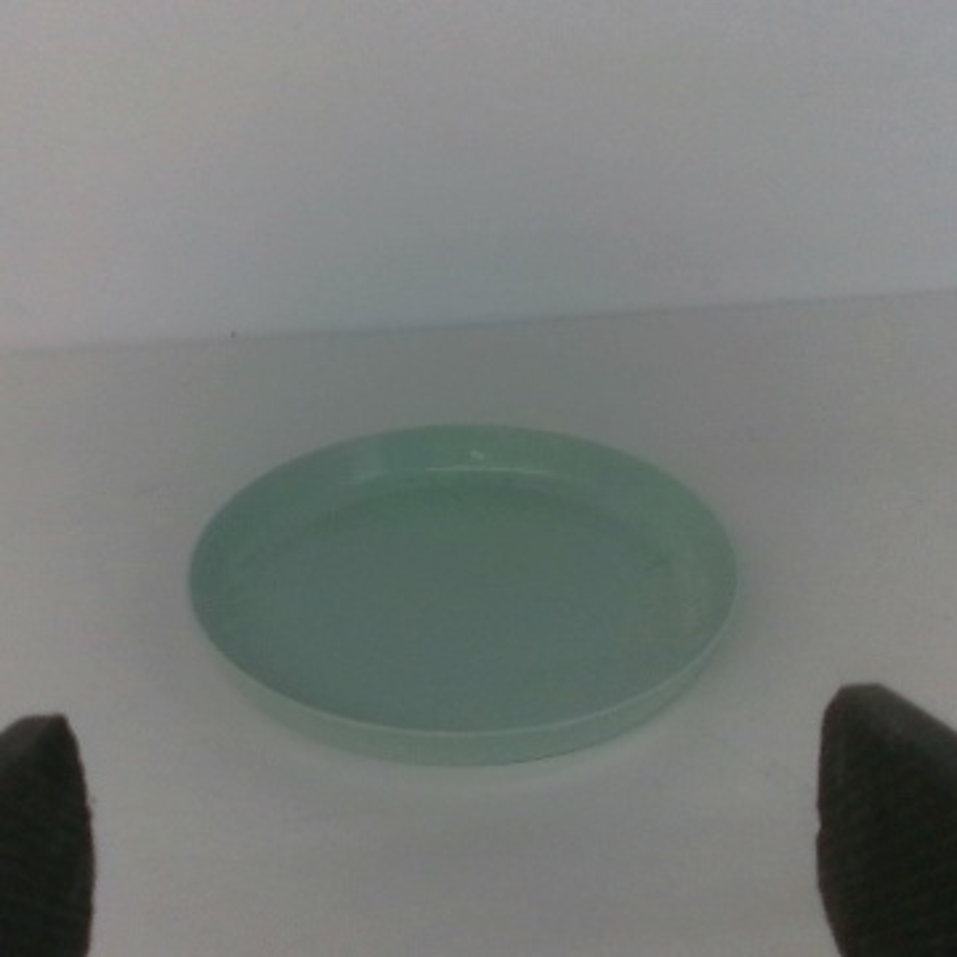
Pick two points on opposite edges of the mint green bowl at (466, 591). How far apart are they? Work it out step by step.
Physical size ≈ 18.0 cm
Edges: (192, 595), (732, 595)
Apparent size = 732 − 192 = 540 px
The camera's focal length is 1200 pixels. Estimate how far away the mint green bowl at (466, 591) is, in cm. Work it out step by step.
Depth = focal length × physical size / apparent size = 1200 × 18.0 / 540 = 40.0 cm
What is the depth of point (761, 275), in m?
0.63
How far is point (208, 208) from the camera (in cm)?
59.3
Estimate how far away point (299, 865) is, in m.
0.32
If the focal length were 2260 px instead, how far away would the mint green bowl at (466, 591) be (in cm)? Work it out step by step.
Depth = focal length × physical size / apparent size = 2260 × 18.0 / 540 = 75.3 cm
